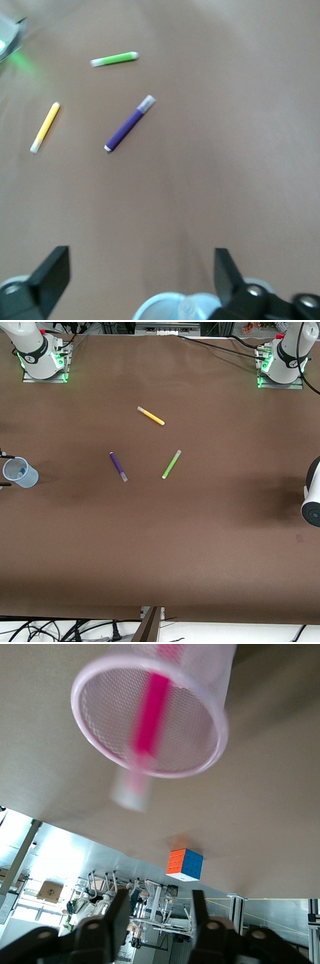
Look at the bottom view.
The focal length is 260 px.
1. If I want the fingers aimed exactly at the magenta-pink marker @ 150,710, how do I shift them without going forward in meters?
Left 0.005 m, up 0.121 m.
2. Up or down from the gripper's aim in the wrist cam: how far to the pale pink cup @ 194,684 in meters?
Up 0.118 m.
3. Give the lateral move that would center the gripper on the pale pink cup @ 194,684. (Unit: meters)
Right 0.018 m.
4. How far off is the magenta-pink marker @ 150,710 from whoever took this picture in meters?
0.158 m.
